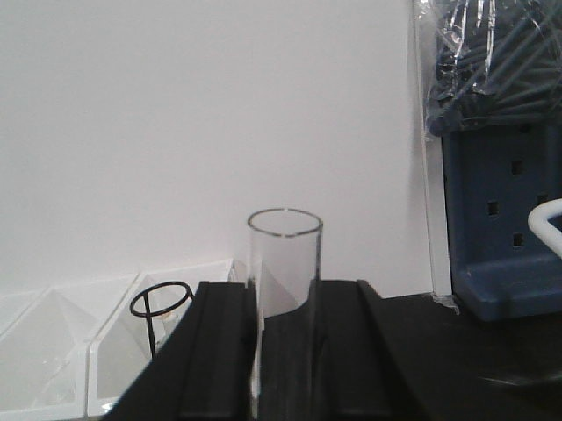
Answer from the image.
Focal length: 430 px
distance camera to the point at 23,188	676 mm
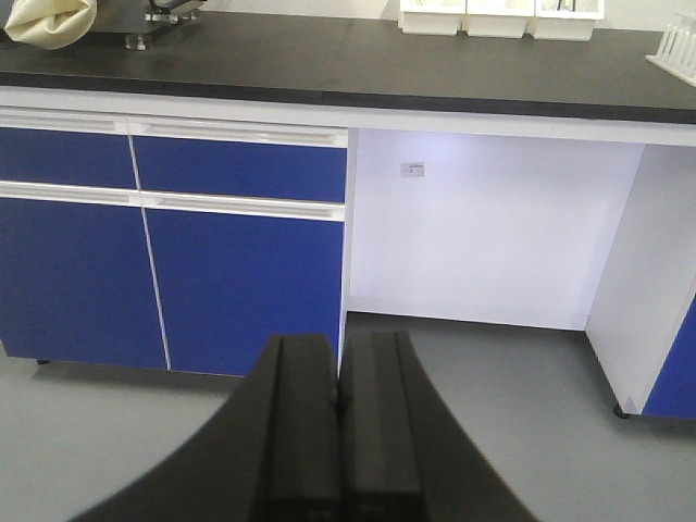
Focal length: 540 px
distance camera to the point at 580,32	1280 mm
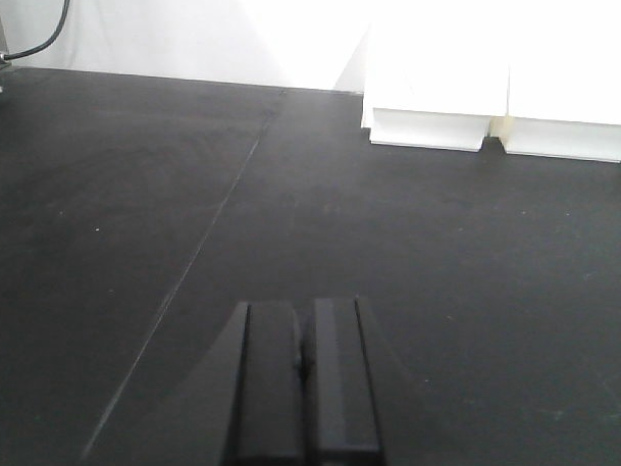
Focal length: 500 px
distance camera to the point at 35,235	414 mm
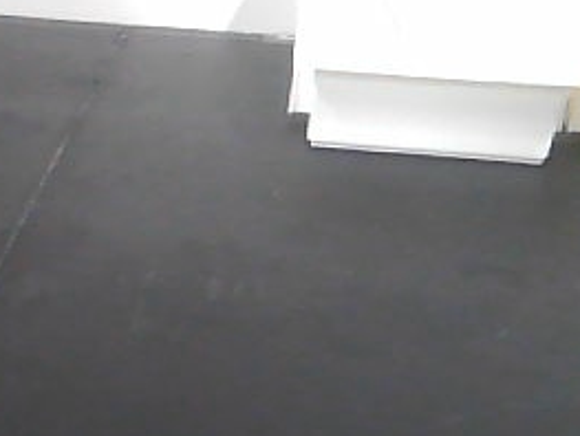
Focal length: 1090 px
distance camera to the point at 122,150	596 mm
